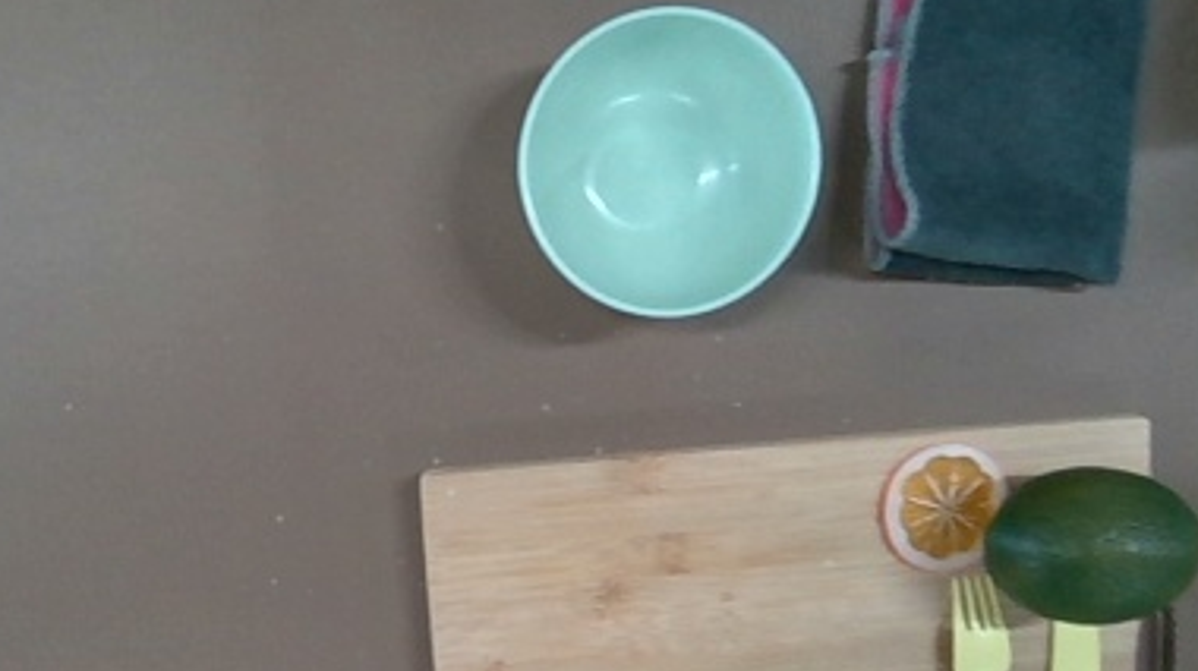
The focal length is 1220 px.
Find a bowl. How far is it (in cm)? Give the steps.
Location: (669, 143)
Opposite edges: (561, 270), (777, 54)
Span in the image = √((777 - 561)² + (270 - 54)²) = 305 px
True span ≈ 11.7 cm
Depth = focal length · true span / span in the image = 1220 · 11.7 / 305 = 46.8 cm
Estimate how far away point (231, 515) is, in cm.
55.3
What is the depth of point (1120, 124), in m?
0.516
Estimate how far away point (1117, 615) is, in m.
0.498
